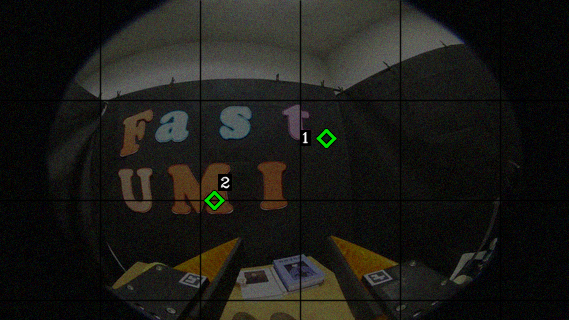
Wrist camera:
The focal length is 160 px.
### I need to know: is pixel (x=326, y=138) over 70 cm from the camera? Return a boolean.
true

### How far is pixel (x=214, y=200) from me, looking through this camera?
82.6 cm

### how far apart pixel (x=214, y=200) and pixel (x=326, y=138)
88.8 cm

